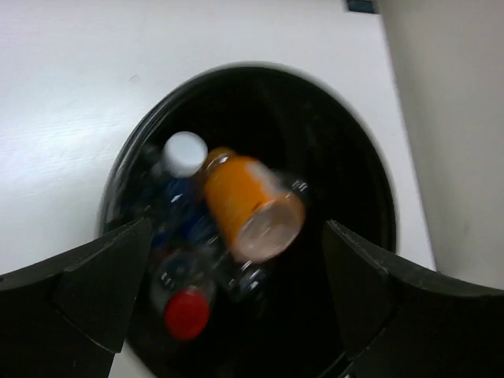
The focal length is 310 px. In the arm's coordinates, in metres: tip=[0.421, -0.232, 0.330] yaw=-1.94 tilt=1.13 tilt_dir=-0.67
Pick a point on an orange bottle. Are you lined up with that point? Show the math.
Orange bottle: at (252, 208)
Spot straight below the gripper: (120, 235)
Gap right in the picture ≈ 0.055 m
Gap up in the picture ≈ 0.018 m
Picture right, in the arm's axes = (cos(yaw), sin(yaw)) = (cos(-1.94), sin(-1.94)) = (-0.361, -0.933)
Picture up, in the arm's axes = (-sin(yaw), cos(yaw)) = (0.933, -0.361)
Move = gap right · picture right + gap up · picture up = 0.055 · (-0.361, -0.933) + 0.018 · (0.933, -0.361) = (-0.003, -0.058) m
Goal = tip + move = (0.421, -0.232) + (-0.003, -0.058) = (0.418, -0.290) m
Length of the move = √((-0.003)² + (-0.058)²) = 0.058 m
Lined up (within 0.02 m)? 0.058 ≥ 0.02, so no
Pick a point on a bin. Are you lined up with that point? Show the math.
Bin: at (335, 149)
Spot straight below the gripper: (120, 235)
Gap right in the picture ≈ 0.133 m
Gap up in the picture ≈ 0.074 m
Picture right, in the arm's axes = (cos(yaw), sin(yaw)) = (cos(-1.94), sin(-1.94)) = (-0.361, -0.933)
Picture up, in the arm's axes = (-sin(yaw), cos(yaw)) = (0.933, -0.361)
Move = gap right · picture right + gap up · picture up = 0.133 · (-0.361, -0.933) + 0.074 · (0.933, -0.361) = (0.021, -0.151) m
Goal = tip + move = (0.421, -0.232) + (0.021, -0.151) = (0.442, -0.383) m
Length of the move = √(0.021² + (-0.151)²) = 0.152 m
Lined up (within 0.02 m)? 0.152 ≥ 0.02, so no
